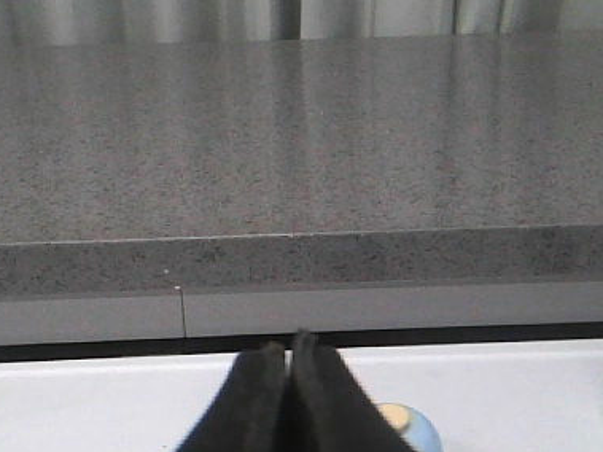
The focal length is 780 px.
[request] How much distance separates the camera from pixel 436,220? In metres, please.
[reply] 0.543 m
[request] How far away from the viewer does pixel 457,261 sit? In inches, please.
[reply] 21.2 in
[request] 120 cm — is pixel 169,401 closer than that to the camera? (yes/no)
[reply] yes
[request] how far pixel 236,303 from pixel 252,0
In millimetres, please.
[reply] 653 mm
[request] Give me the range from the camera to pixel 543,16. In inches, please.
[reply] 45.6 in
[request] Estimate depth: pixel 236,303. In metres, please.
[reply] 0.562 m
